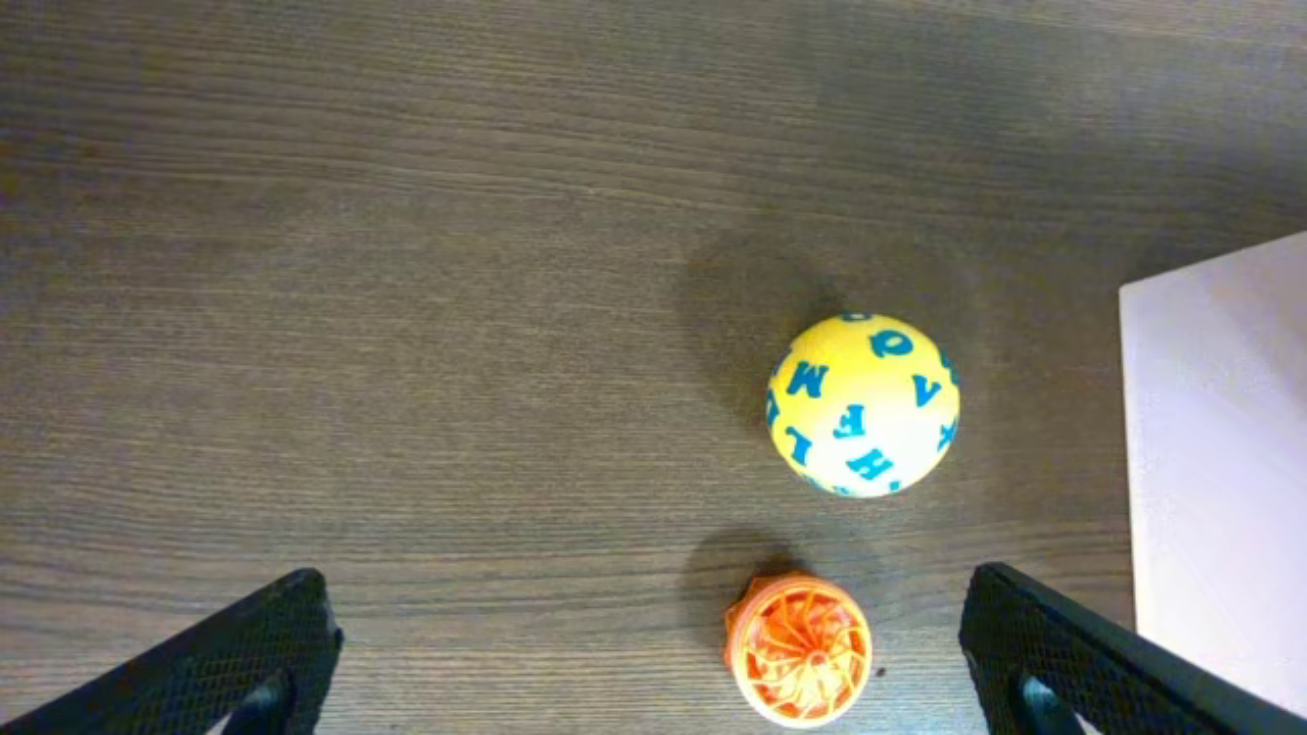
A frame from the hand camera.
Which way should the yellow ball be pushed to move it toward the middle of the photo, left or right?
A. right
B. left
B. left
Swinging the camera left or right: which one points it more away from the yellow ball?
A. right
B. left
B. left
